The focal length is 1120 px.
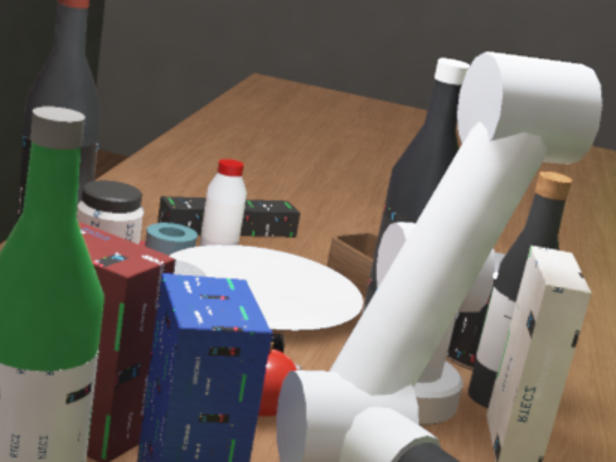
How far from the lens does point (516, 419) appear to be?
37.52 inches

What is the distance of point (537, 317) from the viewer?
0.922 m

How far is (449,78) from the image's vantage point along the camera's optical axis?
3.539ft

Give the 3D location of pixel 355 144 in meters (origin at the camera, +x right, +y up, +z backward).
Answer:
(0.082, 0.151, -1.963)

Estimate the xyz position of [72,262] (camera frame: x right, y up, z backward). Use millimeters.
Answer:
(-143, -19, -678)

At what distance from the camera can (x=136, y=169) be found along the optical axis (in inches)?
63.15

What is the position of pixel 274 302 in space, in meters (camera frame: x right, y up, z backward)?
(-0.037, -0.078, -1.220)

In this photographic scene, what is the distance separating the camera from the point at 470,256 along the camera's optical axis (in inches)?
32.14

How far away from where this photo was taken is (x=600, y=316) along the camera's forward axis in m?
1.368

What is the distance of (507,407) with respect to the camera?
971mm

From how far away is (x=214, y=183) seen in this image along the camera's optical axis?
132.5cm

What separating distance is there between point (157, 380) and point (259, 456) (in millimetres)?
152

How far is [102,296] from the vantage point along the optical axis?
0.705m
